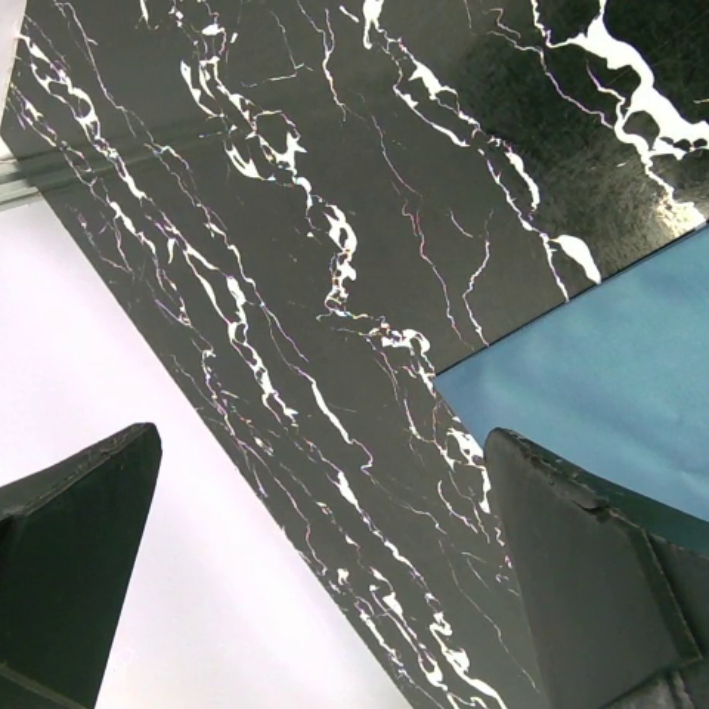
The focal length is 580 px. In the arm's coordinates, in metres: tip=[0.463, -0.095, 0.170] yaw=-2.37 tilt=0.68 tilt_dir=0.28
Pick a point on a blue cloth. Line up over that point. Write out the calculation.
Blue cloth: at (658, 380)
Going straight down, the gripper lands at: (531, 253)
Offset right in the picture ≈ 0.065 m
Offset up in the picture ≈ -0.041 m
Picture right, in the arm's axes = (cos(yaw), sin(yaw)) = (cos(-2.37), sin(-2.37)) = (-0.717, -0.697)
Picture up, in the arm's axes = (-sin(yaw), cos(yaw)) = (0.697, -0.717)
Move = offset right × picture right + offset up × picture up = 0.065 × (-0.717, -0.697) + (-0.041) × (0.697, -0.717) = (-0.075, -0.016) m
Goal = tip + move = (0.463, -0.095) + (-0.075, -0.016) = (0.388, -0.111) m
Distance to move = √((-0.075)² + (-0.016)²) = 0.077 m
Lined up to begin with (within 0.02 m)? 0.077 ≥ 0.02, so no
